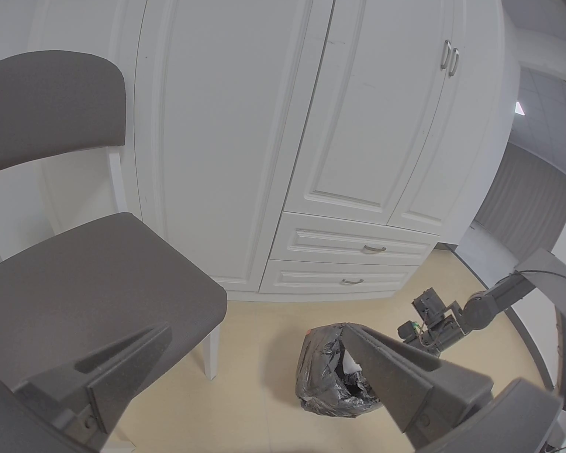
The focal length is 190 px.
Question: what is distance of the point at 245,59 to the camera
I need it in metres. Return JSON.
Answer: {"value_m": 0.32}

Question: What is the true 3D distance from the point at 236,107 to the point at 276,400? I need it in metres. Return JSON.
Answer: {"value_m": 0.81}

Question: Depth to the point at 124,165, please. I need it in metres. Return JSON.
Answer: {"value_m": 0.37}

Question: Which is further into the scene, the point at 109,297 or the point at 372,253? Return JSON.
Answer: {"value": "point at 372,253"}

